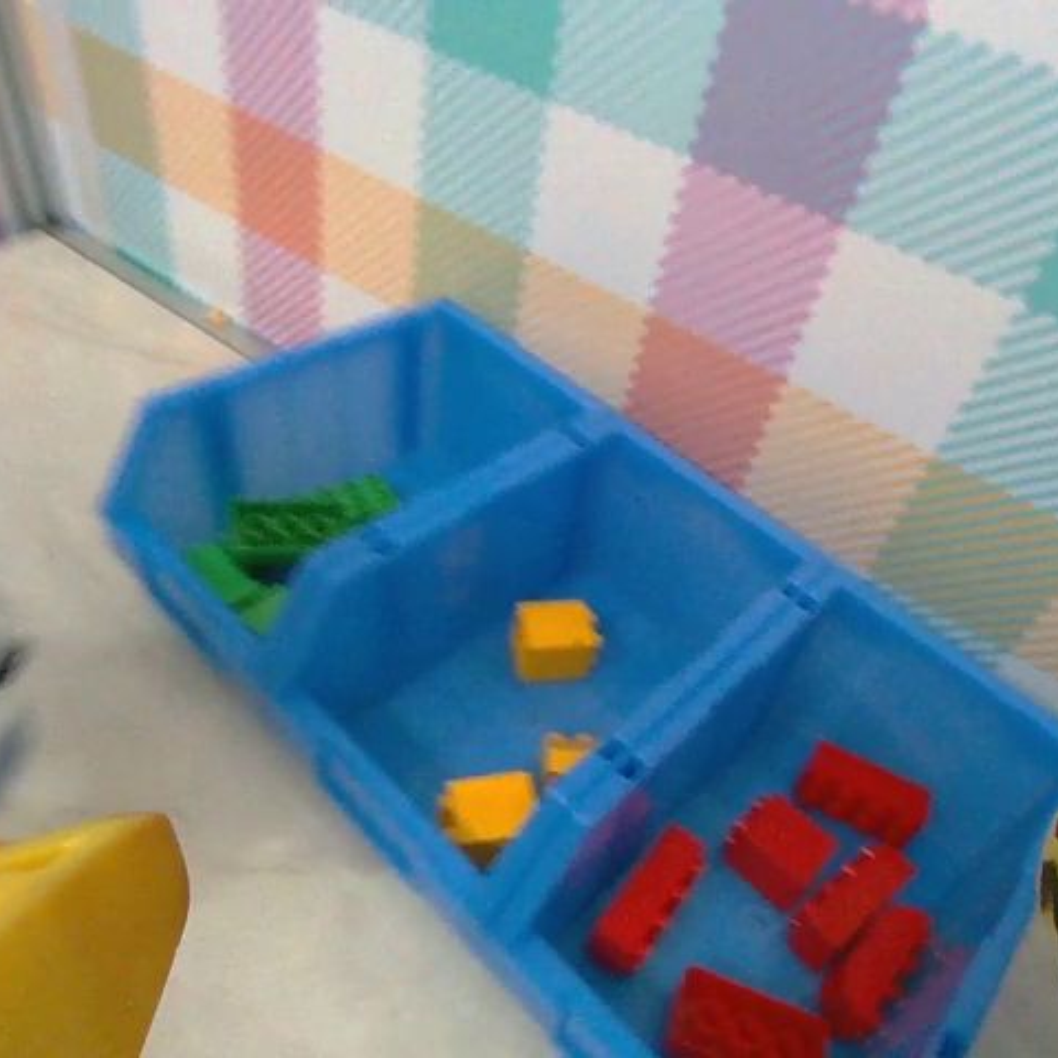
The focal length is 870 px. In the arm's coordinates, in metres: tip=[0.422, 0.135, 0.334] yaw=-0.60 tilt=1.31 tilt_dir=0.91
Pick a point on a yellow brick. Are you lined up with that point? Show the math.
Yellow brick: at (558, 640)
Going straight down, the gripper lands: below the picture
Gap right in the picture ≈ 0.031 m
Gap up in the picture ≈ 0.272 m
Picture right, in the arm's axes = (cos(yaw), sin(yaw)) = (cos(-0.60), sin(-0.60)) = (0.825, -0.565)
Picture up, in the arm's axes = (-sin(yaw), cos(yaw)) = (0.565, 0.825)
Move = gap right * picture right + gap up * picture up = 0.031 * (0.825, -0.565) + 0.272 * (0.565, 0.825) = (0.179, 0.207) m
New position = tip + move = (0.422, 0.135) + (0.179, 0.207) = (0.601, 0.342) m
Distance to move = sqrt(0.179^2 + 0.207^2) = 0.274 m
Lined up (within 0.02 m)? 0.274 >= 0.02, so no
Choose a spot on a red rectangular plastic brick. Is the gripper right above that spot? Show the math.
Red rectangular plastic brick: at (662, 880)
Going straight down, the gripper lands: below the picture
Gap right in the picture ≈ 0.084 m
Gap up in the picture ≈ 0.141 m
Picture right, in the arm's axes = (cos(yaw), sin(yaw)) = (cos(-0.60), sin(-0.60)) = (0.825, -0.565)
Picture up, in the arm's axes = (-sin(yaw), cos(yaw)) = (0.565, 0.825)
Move = gap right * picture right + gap up * picture up = 0.084 * (0.825, -0.565) + 0.141 * (0.565, 0.825) = (0.149, 0.069) m
New position = tip + move = (0.422, 0.135) + (0.149, 0.069) = (0.571, 0.204) m
Distance to move = sqrt(0.149^2 + 0.069^2) = 0.164 m
Lined up (within 0.02 m)? 0.164 >= 0.02, so no
